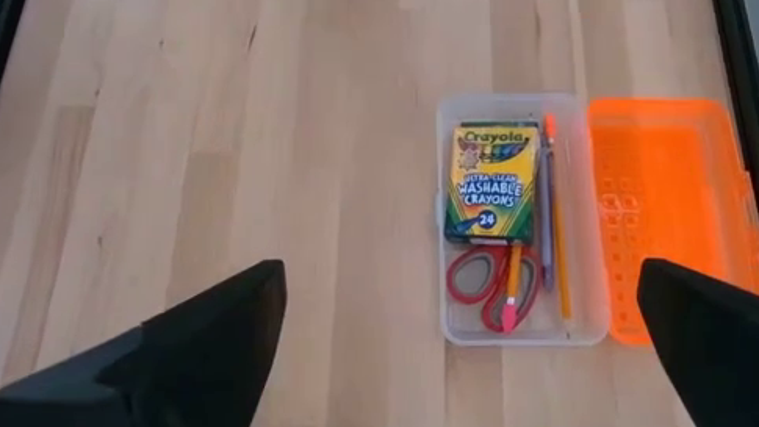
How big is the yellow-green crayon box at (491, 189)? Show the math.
Actual size ≈ 10.7 cm
Edges: (488, 242), (496, 122)
Size in the image = √((496 - 488)² + (242 - 122)²) = 120 px
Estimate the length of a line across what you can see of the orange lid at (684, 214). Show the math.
Actual size ≈ 13.8 cm
Edges: (599, 224), (755, 207)
Size in the image = √((755 - 599)² + (224 - 207)²) = 157 px
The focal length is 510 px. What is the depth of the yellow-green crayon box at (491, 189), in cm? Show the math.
Distance = focal length × actual size / size in the image = 510 × 10.7 / 120 = 45.5 cm
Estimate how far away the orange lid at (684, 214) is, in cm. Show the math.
Distance = focal length × actual size / size in the image = 510 × 13.8 / 157 = 44.8 cm
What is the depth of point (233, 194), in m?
0.455
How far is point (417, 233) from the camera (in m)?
0.451
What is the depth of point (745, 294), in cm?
8.4
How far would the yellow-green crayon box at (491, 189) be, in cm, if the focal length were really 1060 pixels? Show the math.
Distance = focal length × actual size / size in the image = 1060 × 10.7 / 120 = 94.5 cm
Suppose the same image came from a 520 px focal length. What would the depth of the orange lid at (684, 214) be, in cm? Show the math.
Distance = focal length × actual size / size in the image = 520 × 13.8 / 157 = 45.7 cm
